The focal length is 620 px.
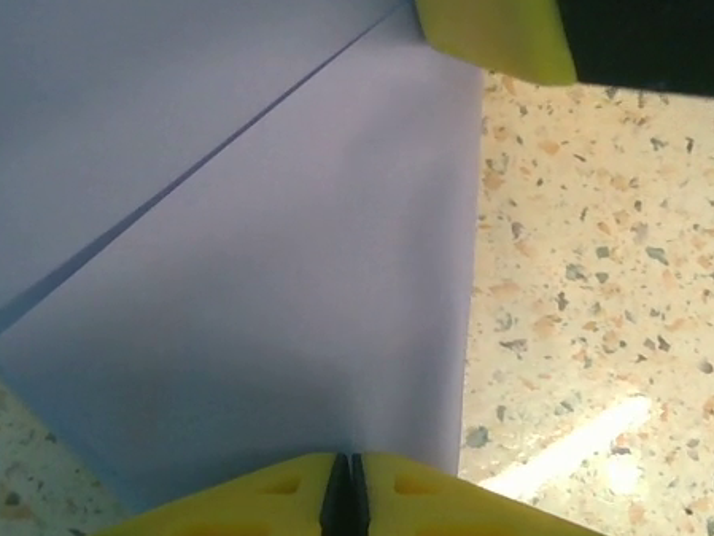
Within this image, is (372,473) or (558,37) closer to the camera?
(558,37)

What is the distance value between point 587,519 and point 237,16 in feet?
0.32

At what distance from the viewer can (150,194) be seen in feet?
0.29

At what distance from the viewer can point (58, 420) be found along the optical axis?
0.09m

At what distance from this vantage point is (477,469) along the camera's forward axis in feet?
0.32

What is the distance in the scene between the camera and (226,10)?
0.09 meters

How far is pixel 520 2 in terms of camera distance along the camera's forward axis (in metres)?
0.06

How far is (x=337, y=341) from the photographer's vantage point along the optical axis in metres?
0.09

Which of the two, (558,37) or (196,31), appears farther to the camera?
(196,31)

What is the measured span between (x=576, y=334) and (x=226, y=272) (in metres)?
0.06

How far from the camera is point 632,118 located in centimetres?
10.2

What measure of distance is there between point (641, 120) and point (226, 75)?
67 millimetres

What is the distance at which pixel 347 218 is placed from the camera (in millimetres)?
93

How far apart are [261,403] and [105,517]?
0.089 ft

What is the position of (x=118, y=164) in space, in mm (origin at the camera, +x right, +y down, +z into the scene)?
(-34, -15, 87)

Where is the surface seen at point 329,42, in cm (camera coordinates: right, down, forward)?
(-0.4, -3.4, 9.3)

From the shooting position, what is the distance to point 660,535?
104mm

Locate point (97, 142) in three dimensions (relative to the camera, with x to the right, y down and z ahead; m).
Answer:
(-0.037, -0.018, 0.087)

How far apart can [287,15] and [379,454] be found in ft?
0.22

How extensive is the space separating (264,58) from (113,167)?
27 mm

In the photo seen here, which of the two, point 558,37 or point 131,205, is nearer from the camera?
point 558,37
